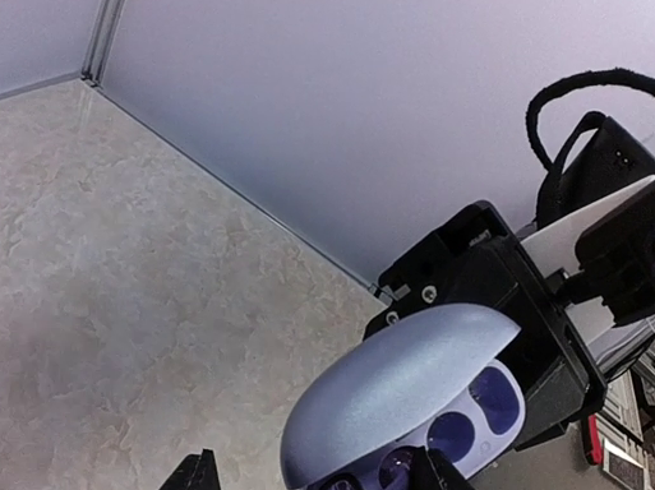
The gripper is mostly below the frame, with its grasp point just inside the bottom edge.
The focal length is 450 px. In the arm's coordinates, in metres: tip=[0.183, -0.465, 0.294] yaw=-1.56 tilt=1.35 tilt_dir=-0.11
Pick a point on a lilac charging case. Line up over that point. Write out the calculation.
Lilac charging case: at (425, 383)
Going straight down, the gripper lands at: (312, 472)
Gap right in the image: about 0.006 m
Gap up in the image: about 0.006 m
Image right, in the arm's axes = (cos(yaw), sin(yaw)) = (cos(-1.56), sin(-1.56)) = (0.011, -1.000)
Image up, in the arm's axes = (-sin(yaw), cos(yaw)) = (1.000, 0.011)
Move = gap right * image right + gap up * image up = 0.006 * (0.011, -1.000) + 0.006 * (1.000, 0.011) = (0.006, -0.006) m
Goal = tip + move = (0.183, -0.465) + (0.006, -0.006) = (0.189, -0.471) m
Length of the move = sqrt(0.006^2 + (-0.006)^2) = 0.008 m
Lined up to begin with (within 0.02 m)? 0.008 < 0.02, so yes
